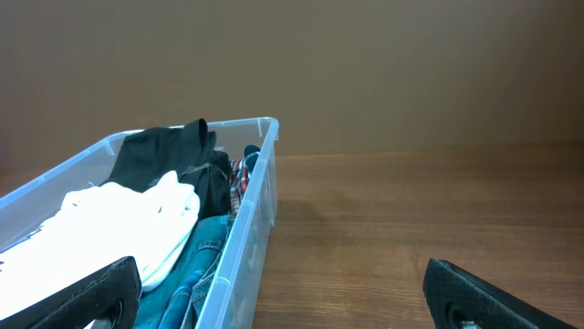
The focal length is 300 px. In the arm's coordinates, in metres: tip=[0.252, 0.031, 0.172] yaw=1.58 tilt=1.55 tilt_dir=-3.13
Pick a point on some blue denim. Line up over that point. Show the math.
Blue denim: at (169, 311)
Spot straight below the gripper: below the picture
Error right in the picture ≈ -0.092 m
Error up in the picture ≈ 0.066 m
Picture right, in the arm's axes = (cos(yaw), sin(yaw)) = (cos(1.58), sin(1.58)) = (-0.009, 1.000)
Picture up, in the arm's axes = (-sin(yaw), cos(yaw)) = (-1.000, -0.009)
Move = error right · picture right + error up · picture up = -0.092 · (-0.009, 1.000) + 0.066 · (-1.000, -0.009) = (-0.065, -0.093) m
Goal = tip + move = (0.252, 0.031) + (-0.065, -0.093) = (0.187, -0.062) m
Length of the move = √((-0.065)² + (-0.093)²) = 0.113 m
Already lined up (within 0.02 m)? 0.113 ≥ 0.02, so no
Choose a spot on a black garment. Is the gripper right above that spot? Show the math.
Black garment: at (161, 150)
Spot straight below the gripper: below the picture
Error right in the picture ≈ -0.192 m
Error up in the picture ≈ 0.313 m
Picture right, in the arm's axes = (cos(yaw), sin(yaw)) = (cos(1.58), sin(1.58)) = (-0.009, 1.000)
Picture up, in the arm's axes = (-sin(yaw), cos(yaw)) = (-1.000, -0.009)
Move = error right · picture right + error up · picture up = -0.192 · (-0.009, 1.000) + 0.313 · (-1.000, -0.009) = (-0.311, -0.195) m
Goal = tip + move = (0.252, 0.031) + (-0.311, -0.195) = (-0.059, -0.164) m
Length of the move = √((-0.311)² + (-0.195)²) = 0.367 m
Lined up (within 0.02 m)? 0.367 ≥ 0.02, so no
